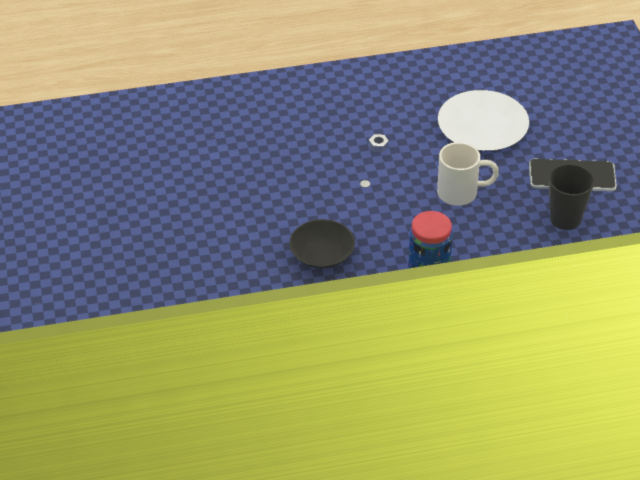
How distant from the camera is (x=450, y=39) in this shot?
15.050ft

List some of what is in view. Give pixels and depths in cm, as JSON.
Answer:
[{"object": "bowl", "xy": [322, 243], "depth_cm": 272.5}, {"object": "nut", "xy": [378, 140], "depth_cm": 291.2}]

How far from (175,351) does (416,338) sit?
1.064ft

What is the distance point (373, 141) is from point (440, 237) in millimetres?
399

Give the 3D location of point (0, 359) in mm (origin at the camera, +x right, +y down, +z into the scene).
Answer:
(-398, 149, 1885)

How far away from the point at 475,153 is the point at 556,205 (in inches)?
7.13

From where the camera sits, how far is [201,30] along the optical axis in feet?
15.195

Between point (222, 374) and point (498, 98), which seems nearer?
point (222, 374)

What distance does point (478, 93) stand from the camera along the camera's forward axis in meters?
2.991

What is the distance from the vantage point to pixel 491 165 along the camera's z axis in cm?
276.3

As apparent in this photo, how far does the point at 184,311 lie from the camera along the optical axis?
6.235 ft

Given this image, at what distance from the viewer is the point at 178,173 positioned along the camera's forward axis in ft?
9.395

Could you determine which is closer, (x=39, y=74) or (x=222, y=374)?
(x=222, y=374)

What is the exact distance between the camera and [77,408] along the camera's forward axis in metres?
1.982

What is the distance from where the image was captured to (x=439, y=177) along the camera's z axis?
2.781m

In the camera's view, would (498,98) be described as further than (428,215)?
Yes

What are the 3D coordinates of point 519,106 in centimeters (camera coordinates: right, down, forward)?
(39.0, -26.1, 296.1)

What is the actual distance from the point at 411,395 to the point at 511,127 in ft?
3.171
